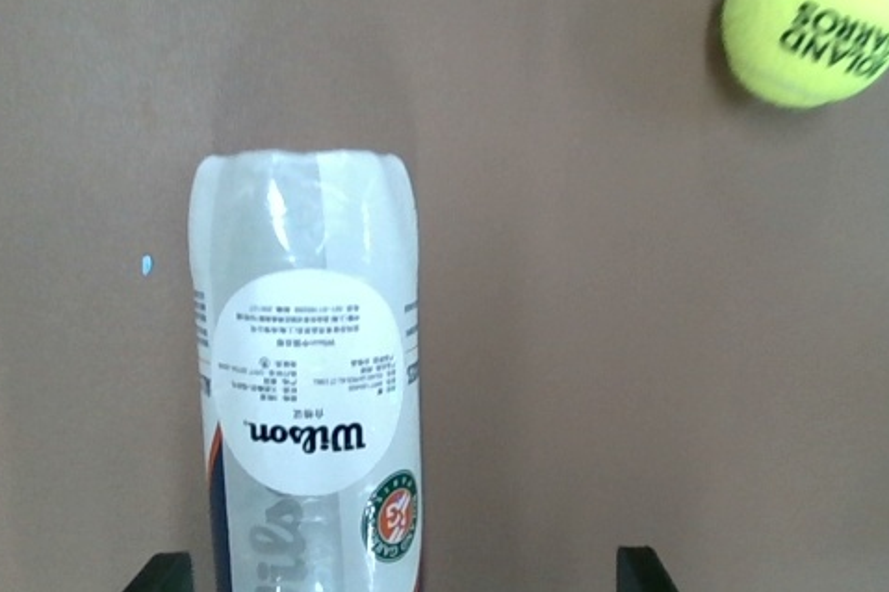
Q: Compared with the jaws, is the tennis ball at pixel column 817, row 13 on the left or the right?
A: right
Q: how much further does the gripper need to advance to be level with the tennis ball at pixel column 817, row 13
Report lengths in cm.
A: 10.9 cm
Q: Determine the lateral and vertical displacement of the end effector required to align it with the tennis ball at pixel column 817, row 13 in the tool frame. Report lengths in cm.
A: 14.3 cm right, 15.1 cm up
